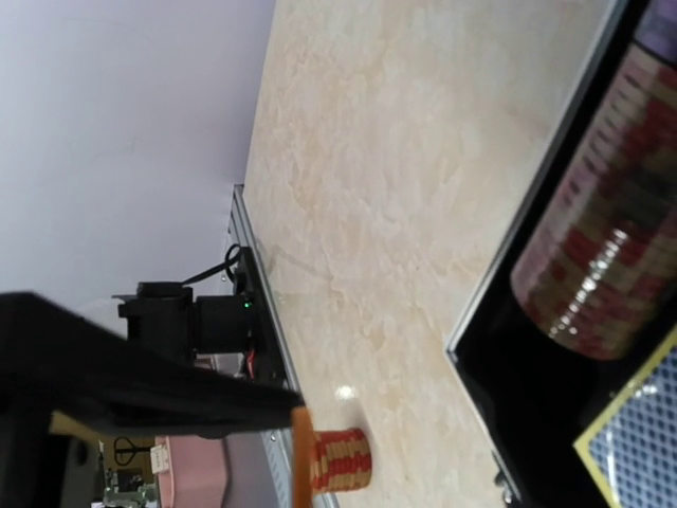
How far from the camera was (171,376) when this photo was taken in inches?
4.91

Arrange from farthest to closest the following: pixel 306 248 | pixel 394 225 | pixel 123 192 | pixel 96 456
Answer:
pixel 123 192
pixel 306 248
pixel 394 225
pixel 96 456

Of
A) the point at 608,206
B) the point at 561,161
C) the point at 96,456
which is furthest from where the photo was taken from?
the point at 96,456

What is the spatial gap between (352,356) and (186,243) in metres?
0.48

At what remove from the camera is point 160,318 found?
0.50m

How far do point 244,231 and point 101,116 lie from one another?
0.726 ft

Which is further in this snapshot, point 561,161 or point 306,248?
point 306,248

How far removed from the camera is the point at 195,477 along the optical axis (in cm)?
72.3

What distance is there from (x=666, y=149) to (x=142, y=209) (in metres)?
0.69

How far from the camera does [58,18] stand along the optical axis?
0.51 m

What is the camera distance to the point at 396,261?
0.29m

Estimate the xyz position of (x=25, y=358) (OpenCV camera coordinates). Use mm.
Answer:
(-72, 24, 115)

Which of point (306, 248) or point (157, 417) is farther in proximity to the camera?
point (306, 248)

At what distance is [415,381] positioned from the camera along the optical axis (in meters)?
0.27

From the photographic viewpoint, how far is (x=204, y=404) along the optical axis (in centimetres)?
12.6

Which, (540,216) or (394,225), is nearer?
(540,216)

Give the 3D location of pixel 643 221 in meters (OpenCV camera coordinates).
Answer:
(0.065, -0.007, 0.104)

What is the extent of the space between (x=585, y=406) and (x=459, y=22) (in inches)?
6.94

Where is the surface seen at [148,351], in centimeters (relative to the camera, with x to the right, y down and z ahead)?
(-4.5, 2.4, 12.7)

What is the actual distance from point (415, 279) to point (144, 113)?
1.533 feet

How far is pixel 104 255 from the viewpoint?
28.87 inches

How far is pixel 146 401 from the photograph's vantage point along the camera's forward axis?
0.12 meters

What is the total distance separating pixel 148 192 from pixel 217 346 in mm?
257
